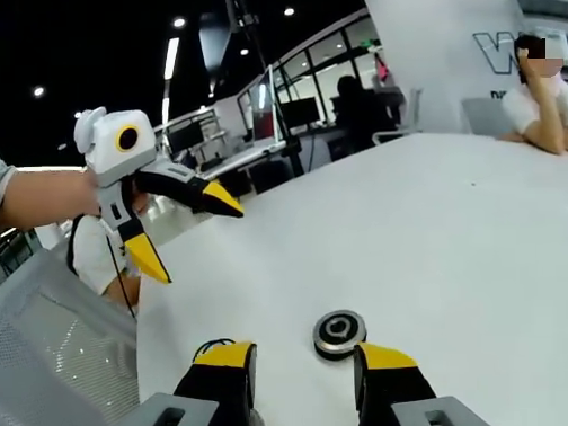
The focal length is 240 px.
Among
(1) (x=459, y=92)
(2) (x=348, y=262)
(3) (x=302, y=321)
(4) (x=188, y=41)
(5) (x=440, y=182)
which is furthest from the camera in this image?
(4) (x=188, y=41)

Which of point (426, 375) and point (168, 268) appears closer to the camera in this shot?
point (426, 375)

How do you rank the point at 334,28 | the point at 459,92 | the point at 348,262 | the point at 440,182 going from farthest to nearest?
the point at 334,28 > the point at 459,92 > the point at 440,182 > the point at 348,262

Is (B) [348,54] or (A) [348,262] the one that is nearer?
(A) [348,262]

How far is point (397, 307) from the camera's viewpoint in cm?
18.4

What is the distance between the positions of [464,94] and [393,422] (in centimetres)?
248.4

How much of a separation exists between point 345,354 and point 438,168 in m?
0.498

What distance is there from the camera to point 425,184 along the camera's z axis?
1.348 ft

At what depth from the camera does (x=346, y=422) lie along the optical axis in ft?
0.349

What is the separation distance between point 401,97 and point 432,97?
346 millimetres

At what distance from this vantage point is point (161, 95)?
373.6 cm

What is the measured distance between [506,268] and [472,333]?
9.5 cm

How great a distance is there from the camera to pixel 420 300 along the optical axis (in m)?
0.179

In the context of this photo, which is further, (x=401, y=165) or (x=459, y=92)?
(x=459, y=92)

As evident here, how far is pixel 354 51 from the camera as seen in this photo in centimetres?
297.1

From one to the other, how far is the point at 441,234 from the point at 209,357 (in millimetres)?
287

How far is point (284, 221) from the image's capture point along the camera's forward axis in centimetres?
43.8

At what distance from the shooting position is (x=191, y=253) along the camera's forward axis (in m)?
0.440

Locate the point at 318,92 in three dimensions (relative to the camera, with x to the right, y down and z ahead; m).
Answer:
(0.579, -2.187, 3.923)

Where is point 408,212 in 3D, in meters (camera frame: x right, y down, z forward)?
(0.189, -0.003, 0.330)

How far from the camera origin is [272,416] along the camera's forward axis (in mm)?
125

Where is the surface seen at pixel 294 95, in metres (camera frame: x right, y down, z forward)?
(0.171, -2.352, 4.360)

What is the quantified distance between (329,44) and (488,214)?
13.563 feet
